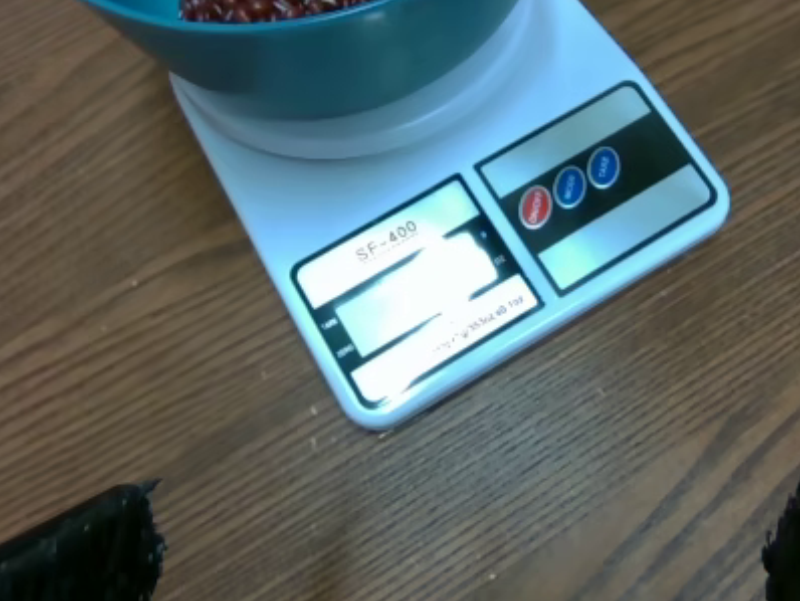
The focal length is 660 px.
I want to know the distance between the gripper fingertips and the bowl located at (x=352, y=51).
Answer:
0.125 m
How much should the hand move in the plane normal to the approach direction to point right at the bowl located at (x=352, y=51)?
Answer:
0.031 m left / 0.054 m up
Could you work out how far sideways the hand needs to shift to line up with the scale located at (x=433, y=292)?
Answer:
0.014 m left
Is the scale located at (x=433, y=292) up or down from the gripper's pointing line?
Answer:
down
